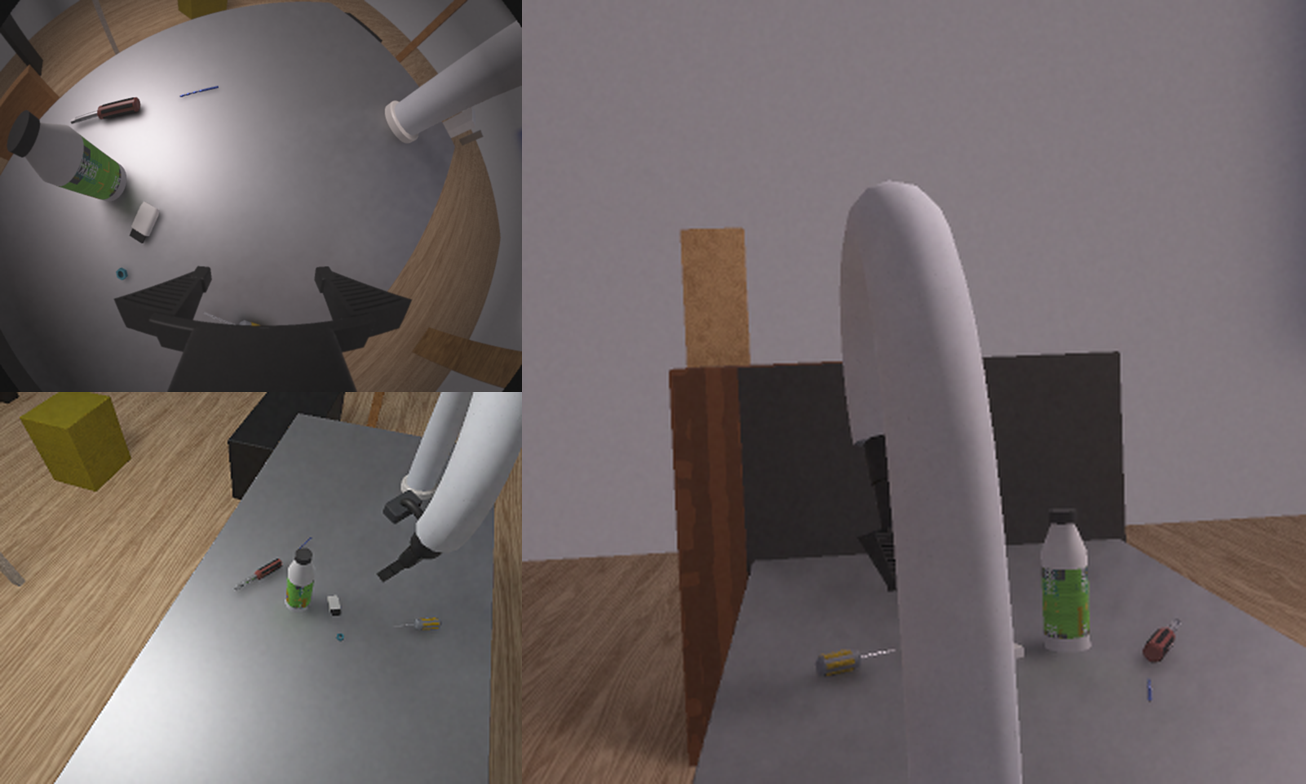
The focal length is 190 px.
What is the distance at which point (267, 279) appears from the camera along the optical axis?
0.209 metres

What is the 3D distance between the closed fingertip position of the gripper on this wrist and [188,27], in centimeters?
42.3

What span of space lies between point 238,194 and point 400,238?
0.269 m

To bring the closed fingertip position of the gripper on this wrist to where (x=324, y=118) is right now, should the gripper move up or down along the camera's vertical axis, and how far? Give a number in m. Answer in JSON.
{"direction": "up", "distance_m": 0.168}

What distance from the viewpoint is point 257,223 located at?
0.218 metres

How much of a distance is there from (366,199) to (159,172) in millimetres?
280

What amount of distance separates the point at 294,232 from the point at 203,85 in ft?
0.768

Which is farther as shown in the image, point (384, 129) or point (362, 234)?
point (384, 129)

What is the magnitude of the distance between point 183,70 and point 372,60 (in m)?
0.430

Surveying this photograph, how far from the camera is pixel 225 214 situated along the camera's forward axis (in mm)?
213

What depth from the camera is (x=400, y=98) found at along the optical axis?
0.328 m

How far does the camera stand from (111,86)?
0.679 ft

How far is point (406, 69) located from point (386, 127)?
2546 millimetres

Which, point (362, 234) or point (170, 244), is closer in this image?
point (170, 244)

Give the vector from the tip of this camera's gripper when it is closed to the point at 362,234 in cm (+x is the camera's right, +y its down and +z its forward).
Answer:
(14.2, 0.3, 12.4)

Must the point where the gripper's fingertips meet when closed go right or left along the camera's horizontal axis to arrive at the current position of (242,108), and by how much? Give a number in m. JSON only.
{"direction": "left", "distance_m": 0.026}

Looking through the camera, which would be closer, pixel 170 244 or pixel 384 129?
pixel 170 244

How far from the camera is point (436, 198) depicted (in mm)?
299

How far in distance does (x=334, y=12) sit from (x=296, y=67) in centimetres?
38.0

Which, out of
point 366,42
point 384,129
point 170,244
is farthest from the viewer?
point 366,42

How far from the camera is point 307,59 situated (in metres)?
0.283

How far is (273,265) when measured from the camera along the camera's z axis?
21.3cm

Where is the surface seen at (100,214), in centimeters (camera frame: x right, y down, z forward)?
(-20.0, 2.4, 18.1)

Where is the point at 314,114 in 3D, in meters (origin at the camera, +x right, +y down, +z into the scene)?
(0.079, -0.121, 0.261)

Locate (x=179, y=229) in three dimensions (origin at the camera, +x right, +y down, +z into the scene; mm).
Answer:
(-90, 38, 200)

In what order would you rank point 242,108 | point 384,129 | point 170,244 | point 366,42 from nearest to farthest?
point 170,244
point 242,108
point 384,129
point 366,42

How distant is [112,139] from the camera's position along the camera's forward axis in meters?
0.198
